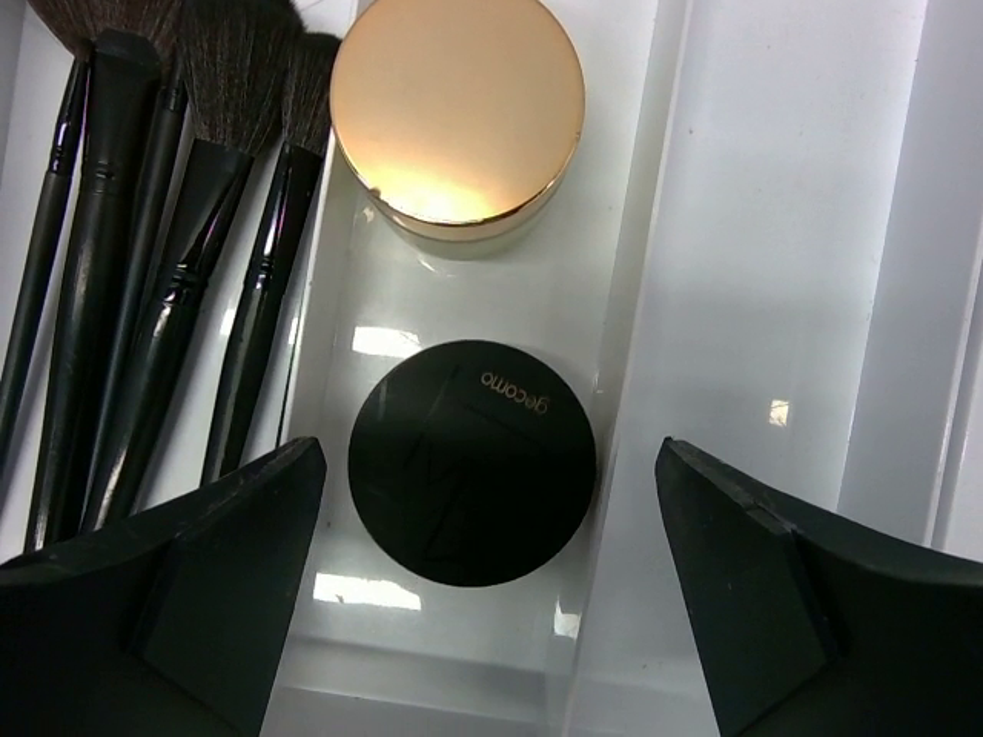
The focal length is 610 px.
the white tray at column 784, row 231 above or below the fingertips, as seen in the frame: above
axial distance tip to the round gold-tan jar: 2 inches
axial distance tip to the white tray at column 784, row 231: 3 inches
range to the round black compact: 6 inches
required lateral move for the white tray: right
